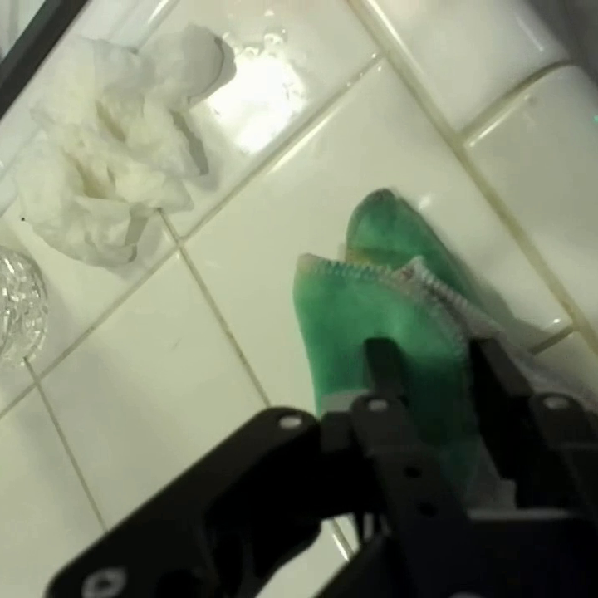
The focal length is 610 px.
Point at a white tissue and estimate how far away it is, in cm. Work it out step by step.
Position in the image: (108, 163)
Opposite edges: (86, 263), (140, 55)
Size in pixels = √((140 − 86)² + (263 − 55)²) = 215 px
Actual size ≈ 9.0 cm
Depth = focal length × actual size / size in pixels = 610 × 9.0 / 215 = 25.5 cm
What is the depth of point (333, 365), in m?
0.184
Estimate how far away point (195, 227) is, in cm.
25.6
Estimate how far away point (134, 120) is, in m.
0.253
